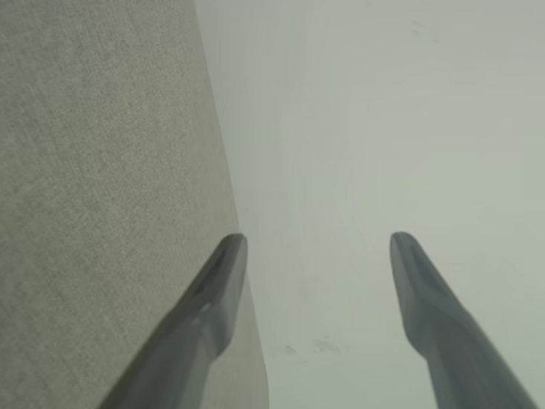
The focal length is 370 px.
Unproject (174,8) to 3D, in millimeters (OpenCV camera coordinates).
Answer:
(-75, -152, 301)

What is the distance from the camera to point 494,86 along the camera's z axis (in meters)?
0.51

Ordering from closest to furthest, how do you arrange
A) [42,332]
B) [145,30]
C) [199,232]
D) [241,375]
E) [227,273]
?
[227,273] < [42,332] < [145,30] < [199,232] < [241,375]

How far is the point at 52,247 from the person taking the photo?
7.03 inches

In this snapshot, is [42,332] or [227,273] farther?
[42,332]

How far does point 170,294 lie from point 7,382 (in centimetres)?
12.6

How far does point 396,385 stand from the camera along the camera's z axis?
3.154 feet

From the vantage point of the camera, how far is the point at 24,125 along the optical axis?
16.6cm

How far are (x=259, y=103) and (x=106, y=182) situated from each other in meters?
0.42

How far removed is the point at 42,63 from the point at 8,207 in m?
0.07

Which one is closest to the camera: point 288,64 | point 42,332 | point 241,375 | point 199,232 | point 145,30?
point 42,332

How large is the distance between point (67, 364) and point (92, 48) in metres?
0.16

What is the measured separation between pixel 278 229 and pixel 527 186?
18.23 inches

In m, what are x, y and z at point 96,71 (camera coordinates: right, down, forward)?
(-0.091, -0.070, 0.208)

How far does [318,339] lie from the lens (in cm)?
89.2

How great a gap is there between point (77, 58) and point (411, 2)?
1.493 ft

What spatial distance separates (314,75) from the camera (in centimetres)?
55.7

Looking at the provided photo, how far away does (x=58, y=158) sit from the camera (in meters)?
0.18

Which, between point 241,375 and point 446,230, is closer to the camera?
point 241,375

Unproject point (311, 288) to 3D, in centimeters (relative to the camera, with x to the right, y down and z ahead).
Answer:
(8.5, 18.5, 80.1)

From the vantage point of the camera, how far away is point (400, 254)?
0.303 ft

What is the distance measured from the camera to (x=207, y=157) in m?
0.35

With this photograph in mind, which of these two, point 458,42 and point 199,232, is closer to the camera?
point 199,232
